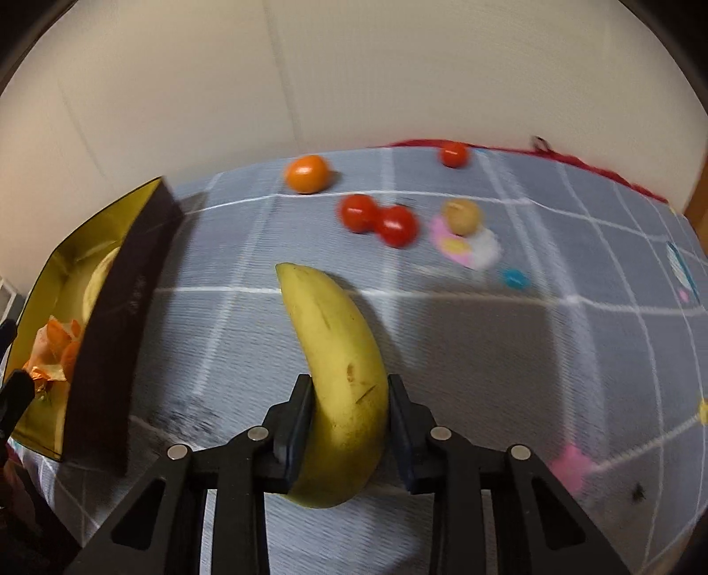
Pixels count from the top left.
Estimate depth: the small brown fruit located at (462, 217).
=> The small brown fruit located at (462, 217) has a depth from the camera of 16.3cm.
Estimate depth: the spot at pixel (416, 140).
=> The spot at pixel (416, 140) has a depth from the camera of 27.6cm.
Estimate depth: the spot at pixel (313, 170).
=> The spot at pixel (313, 170) has a depth from the camera of 20.7cm.
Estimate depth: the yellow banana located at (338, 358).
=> The yellow banana located at (338, 358) has a depth from the camera of 10.5cm.
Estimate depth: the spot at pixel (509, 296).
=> The spot at pixel (509, 296) has a depth from the camera of 14.6cm.
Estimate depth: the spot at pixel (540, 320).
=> The spot at pixel (540, 320) has a depth from the camera of 13.4cm.
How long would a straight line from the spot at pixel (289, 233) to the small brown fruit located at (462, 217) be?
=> Between the spot at pixel (289, 233) and the small brown fruit located at (462, 217), the distance is 12.6cm.
